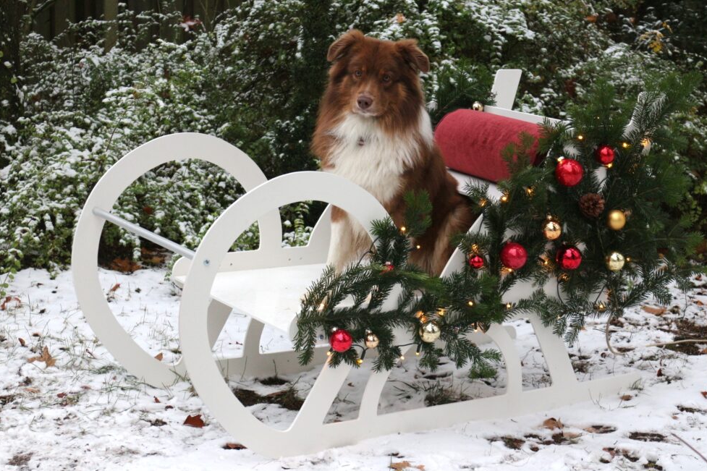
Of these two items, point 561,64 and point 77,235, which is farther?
point 561,64

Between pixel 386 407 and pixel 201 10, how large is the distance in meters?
4.84

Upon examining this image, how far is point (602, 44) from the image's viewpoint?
6.49 m

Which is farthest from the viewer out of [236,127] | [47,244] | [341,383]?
[236,127]

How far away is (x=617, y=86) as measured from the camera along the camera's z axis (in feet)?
18.8

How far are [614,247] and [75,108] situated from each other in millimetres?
4112

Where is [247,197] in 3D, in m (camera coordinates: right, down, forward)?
(-0.32, -0.12, 2.51)

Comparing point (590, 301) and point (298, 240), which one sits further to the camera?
point (298, 240)

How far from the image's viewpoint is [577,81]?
606cm

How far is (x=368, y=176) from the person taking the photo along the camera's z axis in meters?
2.91

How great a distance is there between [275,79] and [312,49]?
2.22 feet

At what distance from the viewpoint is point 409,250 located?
2.78 m

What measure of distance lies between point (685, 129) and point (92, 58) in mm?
4038

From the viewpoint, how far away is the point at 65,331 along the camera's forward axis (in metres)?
3.88

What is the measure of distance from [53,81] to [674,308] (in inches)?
172

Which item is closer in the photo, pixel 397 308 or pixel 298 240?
pixel 397 308

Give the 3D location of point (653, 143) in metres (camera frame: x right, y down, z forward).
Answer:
(1.12, -0.34, 3.09)

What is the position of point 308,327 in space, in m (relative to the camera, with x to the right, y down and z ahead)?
(-0.14, 0.29, 2.64)

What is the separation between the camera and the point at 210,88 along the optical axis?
579 centimetres

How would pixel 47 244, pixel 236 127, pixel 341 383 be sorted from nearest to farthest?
pixel 341 383, pixel 47 244, pixel 236 127

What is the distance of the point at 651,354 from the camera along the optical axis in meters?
3.80

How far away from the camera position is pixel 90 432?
2839 millimetres

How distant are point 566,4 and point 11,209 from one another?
14.0 ft
